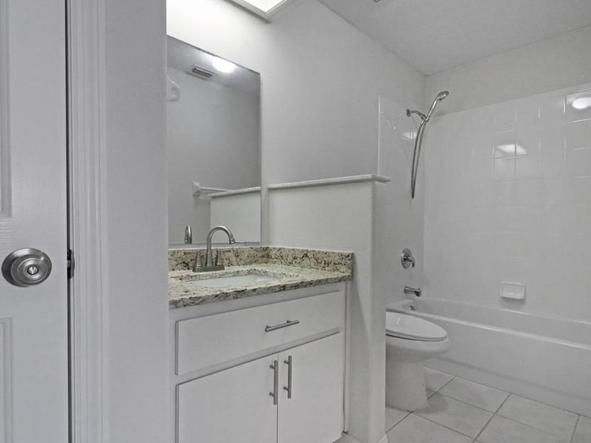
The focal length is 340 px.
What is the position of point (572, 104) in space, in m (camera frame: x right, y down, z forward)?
(1.98, -0.84, 2.45)

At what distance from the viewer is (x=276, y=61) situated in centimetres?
198

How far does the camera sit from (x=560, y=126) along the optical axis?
98.1 inches

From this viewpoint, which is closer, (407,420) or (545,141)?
(407,420)

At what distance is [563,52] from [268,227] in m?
2.52

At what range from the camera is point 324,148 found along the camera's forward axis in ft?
7.30

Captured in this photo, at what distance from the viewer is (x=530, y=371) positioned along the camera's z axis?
2.10m

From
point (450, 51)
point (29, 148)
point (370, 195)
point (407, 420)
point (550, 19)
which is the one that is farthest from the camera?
point (450, 51)

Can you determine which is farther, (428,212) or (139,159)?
(428,212)

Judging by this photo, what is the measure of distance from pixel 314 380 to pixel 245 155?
1.17 metres

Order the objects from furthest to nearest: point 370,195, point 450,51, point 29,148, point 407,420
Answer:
point 450,51 → point 407,420 → point 370,195 → point 29,148

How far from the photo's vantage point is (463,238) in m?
2.91

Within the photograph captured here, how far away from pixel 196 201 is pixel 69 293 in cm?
98

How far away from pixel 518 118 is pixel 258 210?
2213 mm

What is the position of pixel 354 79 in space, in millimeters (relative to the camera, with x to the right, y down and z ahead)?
(421, -1013, 2448)

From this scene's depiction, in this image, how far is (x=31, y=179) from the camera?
2.20 feet

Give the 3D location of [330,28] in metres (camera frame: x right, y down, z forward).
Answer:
(0.23, -1.28, 2.28)

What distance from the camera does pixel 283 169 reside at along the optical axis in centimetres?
201

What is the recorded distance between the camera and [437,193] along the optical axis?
10.1ft

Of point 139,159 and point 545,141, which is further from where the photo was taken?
point 545,141

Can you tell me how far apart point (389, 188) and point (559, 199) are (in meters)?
1.20

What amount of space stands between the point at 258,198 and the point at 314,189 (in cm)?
36

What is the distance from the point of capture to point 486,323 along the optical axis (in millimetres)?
2724
